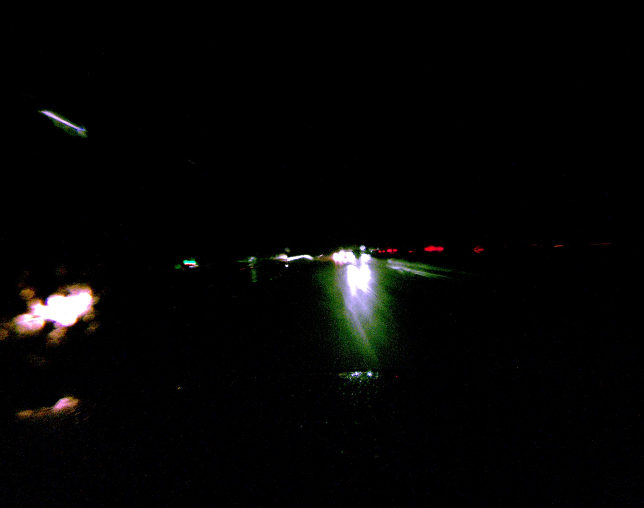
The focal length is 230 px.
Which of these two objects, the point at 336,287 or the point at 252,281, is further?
the point at 336,287

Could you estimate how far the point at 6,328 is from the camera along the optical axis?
3.06 meters

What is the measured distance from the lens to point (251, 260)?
9.57m

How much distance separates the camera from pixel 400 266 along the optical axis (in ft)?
69.0

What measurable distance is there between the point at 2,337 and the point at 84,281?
1.29 meters

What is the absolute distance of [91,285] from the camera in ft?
10.4

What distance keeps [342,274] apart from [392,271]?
4.49 meters

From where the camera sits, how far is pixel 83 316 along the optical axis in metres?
3.17

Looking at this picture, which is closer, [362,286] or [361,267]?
[362,286]

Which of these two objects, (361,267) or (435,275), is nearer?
(435,275)

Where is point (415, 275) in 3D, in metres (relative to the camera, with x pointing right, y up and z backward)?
(6.03, -1.25, -14.83)

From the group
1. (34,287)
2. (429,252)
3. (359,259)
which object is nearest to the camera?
(34,287)

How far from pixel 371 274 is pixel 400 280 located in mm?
3663

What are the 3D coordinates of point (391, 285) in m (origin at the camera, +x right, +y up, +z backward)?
(3.27, -1.41, -10.91)

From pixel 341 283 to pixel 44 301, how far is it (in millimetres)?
10204

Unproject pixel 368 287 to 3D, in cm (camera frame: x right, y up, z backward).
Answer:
(211, -144, -1047)

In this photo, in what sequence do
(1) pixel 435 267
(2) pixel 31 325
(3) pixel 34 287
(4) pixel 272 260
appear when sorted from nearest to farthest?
(3) pixel 34 287 < (2) pixel 31 325 < (4) pixel 272 260 < (1) pixel 435 267

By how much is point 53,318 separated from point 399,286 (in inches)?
411

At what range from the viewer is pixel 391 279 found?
13.2 metres

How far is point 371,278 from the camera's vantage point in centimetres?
1396

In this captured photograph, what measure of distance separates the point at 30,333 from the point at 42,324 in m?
0.29

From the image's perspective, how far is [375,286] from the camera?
426 inches

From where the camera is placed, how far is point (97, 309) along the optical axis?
319 cm
